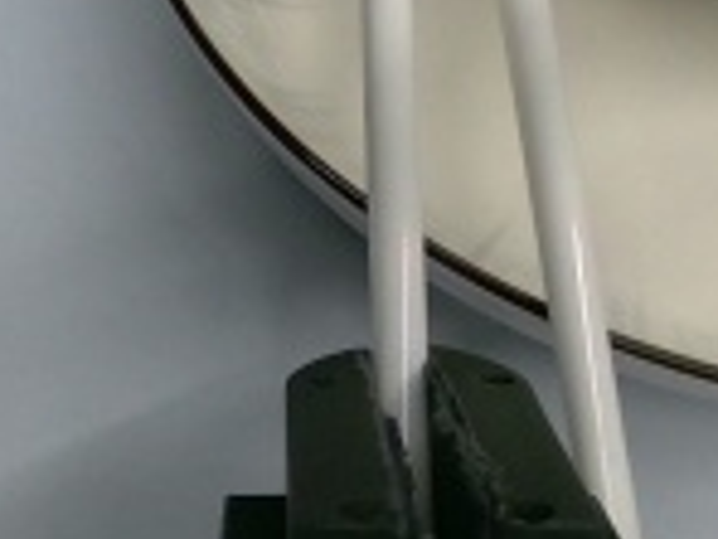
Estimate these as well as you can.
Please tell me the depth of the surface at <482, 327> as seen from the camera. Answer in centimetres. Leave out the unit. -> 14.7
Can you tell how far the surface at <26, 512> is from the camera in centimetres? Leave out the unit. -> 12.8
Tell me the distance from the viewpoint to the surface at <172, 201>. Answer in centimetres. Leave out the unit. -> 15.3
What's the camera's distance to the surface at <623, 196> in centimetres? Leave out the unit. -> 15.3
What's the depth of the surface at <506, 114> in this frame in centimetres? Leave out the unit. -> 15.9
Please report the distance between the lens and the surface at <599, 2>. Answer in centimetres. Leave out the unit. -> 17.2
